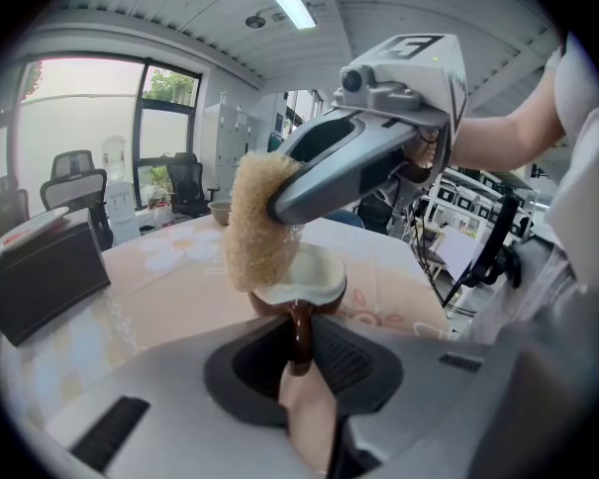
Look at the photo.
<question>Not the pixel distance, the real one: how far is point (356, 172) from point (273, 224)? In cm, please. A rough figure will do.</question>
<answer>about 7 cm</answer>
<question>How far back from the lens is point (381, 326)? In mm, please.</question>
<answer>about 152 mm</answer>
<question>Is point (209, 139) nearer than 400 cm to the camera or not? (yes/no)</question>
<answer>yes</answer>
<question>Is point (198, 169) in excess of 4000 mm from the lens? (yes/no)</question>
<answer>no</answer>
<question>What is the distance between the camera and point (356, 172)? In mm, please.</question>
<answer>about 91 mm</answer>
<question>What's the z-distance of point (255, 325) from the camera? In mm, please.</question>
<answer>about 66 mm</answer>
